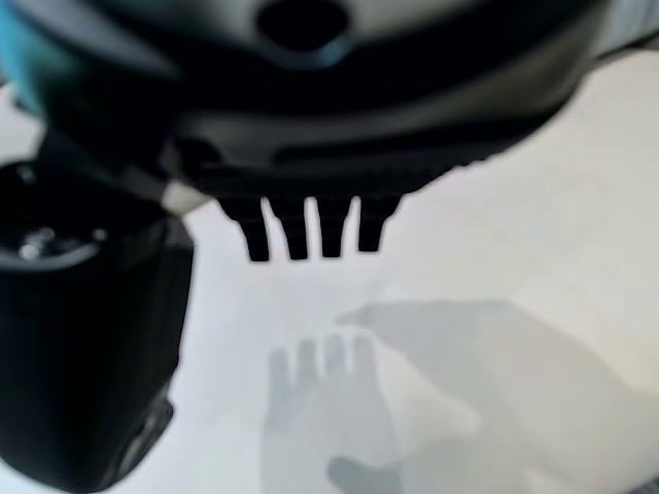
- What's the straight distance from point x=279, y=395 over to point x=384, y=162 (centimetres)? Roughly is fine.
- About 25 centimetres.
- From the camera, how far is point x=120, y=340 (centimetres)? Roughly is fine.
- About 7 centimetres.
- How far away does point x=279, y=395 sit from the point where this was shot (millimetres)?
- About 269 millimetres.
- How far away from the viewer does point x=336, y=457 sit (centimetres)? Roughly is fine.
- About 22 centimetres.
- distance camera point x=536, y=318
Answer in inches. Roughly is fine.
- About 9 inches.
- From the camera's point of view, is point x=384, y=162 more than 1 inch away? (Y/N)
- Y.
